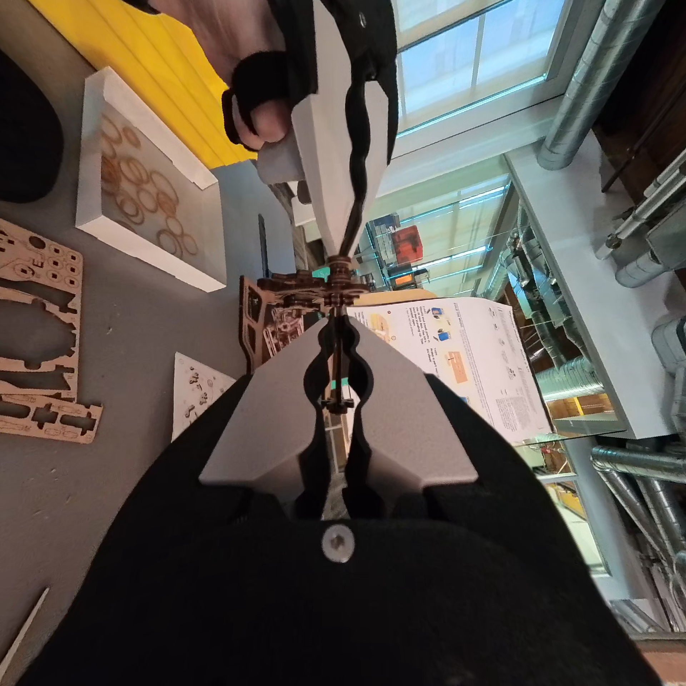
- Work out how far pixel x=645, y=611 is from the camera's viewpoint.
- 115.1in
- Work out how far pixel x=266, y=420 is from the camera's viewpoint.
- 3.1in
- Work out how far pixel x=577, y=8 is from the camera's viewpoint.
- 89.9in
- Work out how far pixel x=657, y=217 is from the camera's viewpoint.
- 81.0in
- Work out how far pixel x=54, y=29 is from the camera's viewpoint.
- 11.3in
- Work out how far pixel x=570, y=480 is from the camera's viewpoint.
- 128.9in
